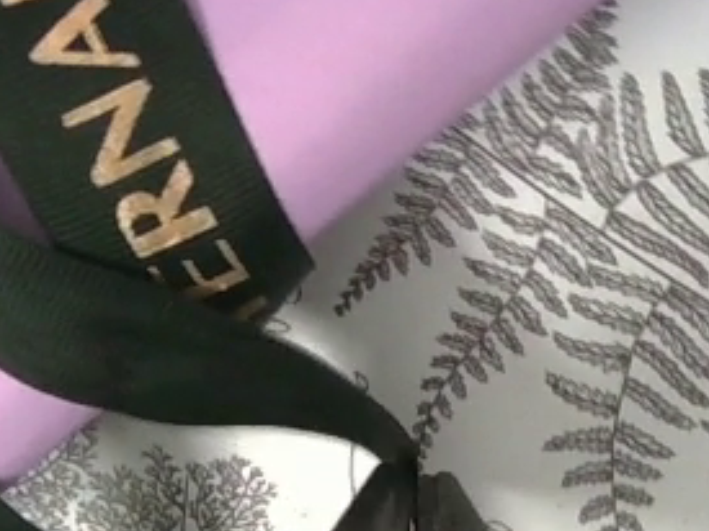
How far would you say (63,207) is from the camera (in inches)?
4.64

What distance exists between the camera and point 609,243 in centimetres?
13.8

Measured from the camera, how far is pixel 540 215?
5.54 inches

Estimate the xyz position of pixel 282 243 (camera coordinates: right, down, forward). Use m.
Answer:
(-0.008, -0.002, 0.122)

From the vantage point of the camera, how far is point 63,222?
0.118m

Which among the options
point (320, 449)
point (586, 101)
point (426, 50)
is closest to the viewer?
point (426, 50)

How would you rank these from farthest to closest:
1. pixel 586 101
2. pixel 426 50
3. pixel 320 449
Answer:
pixel 320 449 > pixel 586 101 > pixel 426 50

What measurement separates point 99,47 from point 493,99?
2.08 inches

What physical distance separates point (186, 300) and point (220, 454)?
0.053 meters

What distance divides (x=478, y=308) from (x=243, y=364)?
36 millimetres

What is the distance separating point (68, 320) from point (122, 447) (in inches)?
2.15

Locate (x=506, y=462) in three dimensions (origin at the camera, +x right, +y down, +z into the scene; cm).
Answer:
(2.3, 3.0, 15.1)

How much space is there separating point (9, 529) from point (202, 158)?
67 mm

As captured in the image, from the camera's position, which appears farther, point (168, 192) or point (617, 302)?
point (617, 302)

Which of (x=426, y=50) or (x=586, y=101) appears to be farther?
(x=586, y=101)

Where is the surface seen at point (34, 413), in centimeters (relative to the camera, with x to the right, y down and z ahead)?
(-4.2, 2.0, 13.5)

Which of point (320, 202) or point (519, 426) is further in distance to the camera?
point (519, 426)

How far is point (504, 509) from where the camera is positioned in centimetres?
15.2

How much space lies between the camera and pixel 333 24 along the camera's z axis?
0.360ft

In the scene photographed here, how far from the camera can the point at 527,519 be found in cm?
15.2

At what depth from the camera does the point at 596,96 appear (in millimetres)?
135

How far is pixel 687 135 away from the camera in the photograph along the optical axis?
0.433ft

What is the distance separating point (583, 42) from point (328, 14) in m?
0.041
